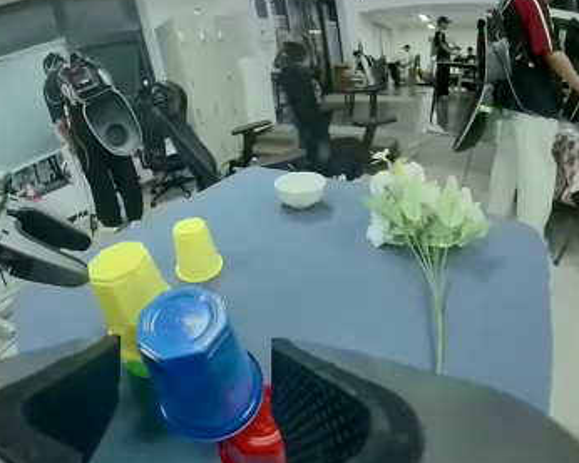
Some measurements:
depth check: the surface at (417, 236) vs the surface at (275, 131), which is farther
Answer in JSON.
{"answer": "surface at (275, 131)"}

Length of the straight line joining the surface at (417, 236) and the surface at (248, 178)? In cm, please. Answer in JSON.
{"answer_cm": 44.0}

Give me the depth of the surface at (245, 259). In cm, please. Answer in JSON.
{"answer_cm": 39.2}

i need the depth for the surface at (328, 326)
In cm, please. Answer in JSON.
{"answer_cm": 29.3}

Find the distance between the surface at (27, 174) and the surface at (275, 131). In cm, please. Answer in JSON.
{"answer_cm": 334.5}

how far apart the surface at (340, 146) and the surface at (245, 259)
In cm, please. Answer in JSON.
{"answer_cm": 146.8}

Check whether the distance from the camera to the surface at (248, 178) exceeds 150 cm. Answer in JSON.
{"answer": false}

